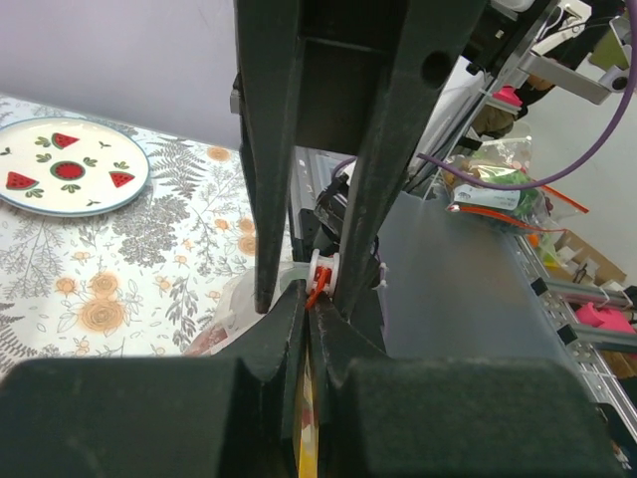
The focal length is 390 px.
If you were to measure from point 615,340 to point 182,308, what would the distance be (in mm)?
780

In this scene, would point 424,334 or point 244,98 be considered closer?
point 244,98

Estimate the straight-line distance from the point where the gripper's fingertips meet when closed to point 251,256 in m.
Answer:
0.425

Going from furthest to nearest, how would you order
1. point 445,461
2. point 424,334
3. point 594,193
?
point 594,193 > point 424,334 > point 445,461

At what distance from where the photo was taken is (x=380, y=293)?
2.012 ft

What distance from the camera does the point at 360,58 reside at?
0.129m

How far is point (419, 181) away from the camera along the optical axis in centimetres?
83.9

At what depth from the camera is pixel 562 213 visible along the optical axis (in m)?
1.073

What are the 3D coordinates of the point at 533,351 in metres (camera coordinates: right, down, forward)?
(0.379, 0.184, 0.656)

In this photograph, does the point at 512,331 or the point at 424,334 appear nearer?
the point at 424,334

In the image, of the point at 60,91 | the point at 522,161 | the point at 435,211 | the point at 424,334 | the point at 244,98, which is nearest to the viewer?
the point at 244,98

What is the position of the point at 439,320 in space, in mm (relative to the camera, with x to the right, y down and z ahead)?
(205, 123, 621)

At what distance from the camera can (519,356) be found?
63.4cm

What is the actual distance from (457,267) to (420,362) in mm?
749

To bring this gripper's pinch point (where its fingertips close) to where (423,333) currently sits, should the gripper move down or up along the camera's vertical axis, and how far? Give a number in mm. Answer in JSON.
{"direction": "down", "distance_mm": 118}

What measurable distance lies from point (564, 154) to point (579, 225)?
40.7cm

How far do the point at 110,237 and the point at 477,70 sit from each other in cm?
48.4

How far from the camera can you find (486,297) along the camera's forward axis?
704mm

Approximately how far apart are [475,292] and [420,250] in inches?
4.79

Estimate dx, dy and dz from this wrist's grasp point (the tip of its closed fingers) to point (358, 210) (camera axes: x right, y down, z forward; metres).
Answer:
(0.016, -0.028, -0.032)

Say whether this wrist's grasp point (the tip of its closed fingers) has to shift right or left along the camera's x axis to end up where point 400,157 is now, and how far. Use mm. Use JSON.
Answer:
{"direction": "right", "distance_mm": 27}

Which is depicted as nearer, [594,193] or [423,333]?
[423,333]

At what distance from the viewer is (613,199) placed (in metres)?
2.034

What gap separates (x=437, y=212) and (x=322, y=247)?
373 mm

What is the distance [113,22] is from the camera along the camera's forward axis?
58.5cm

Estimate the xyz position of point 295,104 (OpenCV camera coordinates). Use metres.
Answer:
(-0.004, -0.039, 0.111)

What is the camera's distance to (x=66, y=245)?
470mm
